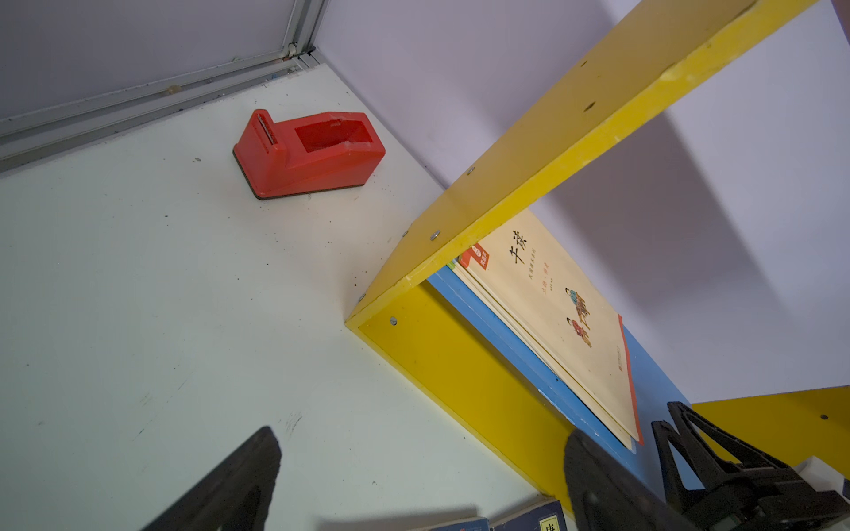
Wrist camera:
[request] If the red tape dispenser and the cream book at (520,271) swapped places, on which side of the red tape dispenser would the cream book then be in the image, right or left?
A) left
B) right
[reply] A
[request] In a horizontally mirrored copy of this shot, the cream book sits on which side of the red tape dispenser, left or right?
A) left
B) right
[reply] A
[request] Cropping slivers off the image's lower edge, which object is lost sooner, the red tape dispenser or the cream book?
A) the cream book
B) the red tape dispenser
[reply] A
